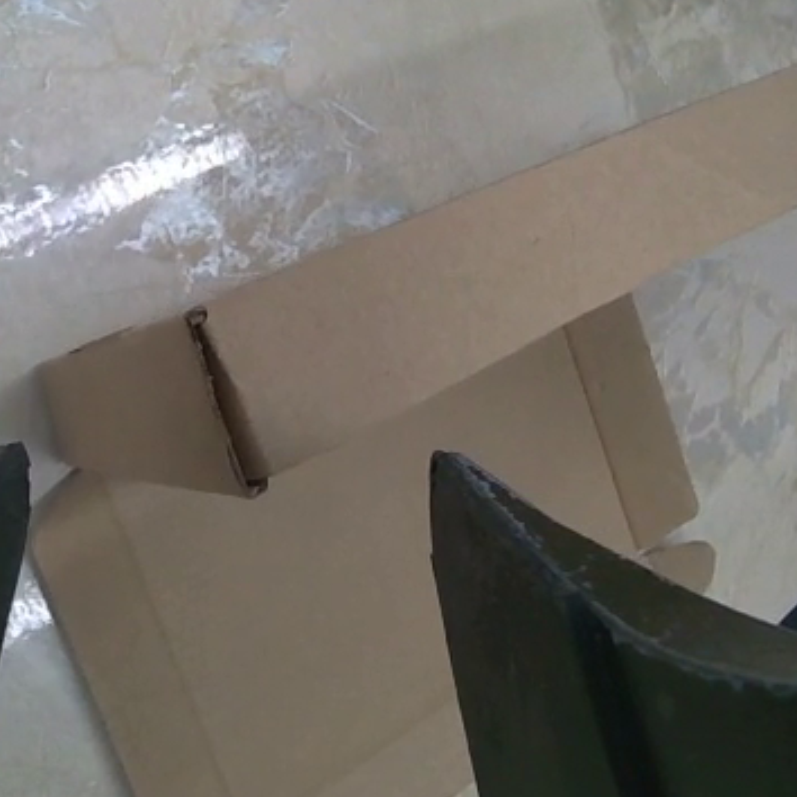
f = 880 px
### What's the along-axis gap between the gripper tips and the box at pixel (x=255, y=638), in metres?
0.029 metres from the fingertips.

